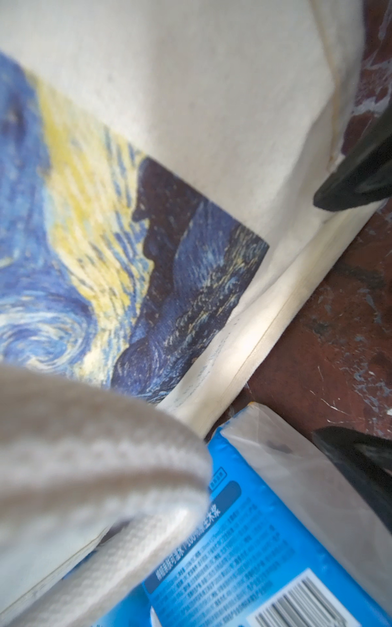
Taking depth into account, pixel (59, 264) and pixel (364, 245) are 17cm apart.
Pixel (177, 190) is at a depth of 7cm.
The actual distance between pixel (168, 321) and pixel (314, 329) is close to 11cm.
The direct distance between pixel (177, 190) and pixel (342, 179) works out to 5cm.
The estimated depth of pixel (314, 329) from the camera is 16cm.
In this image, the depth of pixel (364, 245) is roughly 14cm.
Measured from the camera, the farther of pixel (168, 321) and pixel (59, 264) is pixel (168, 321).
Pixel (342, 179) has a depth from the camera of 7cm.
